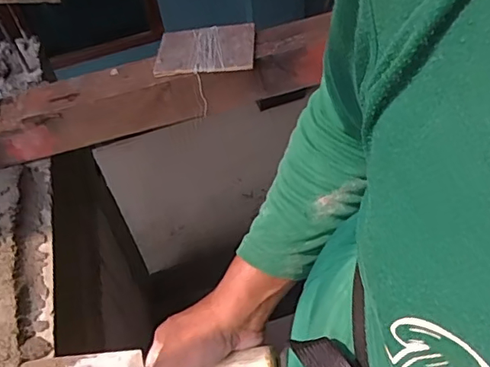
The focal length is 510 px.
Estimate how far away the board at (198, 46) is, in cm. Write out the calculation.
Endpoints: (156, 55), (255, 46)
Real size ≈ 18.4 cm
Size in pixels = √((255 − 156)² + (55 − 46)²) = 99 px
Depth = focal length × real size / size in pixels = 510 × 18.4 / 99 = 94.8 cm
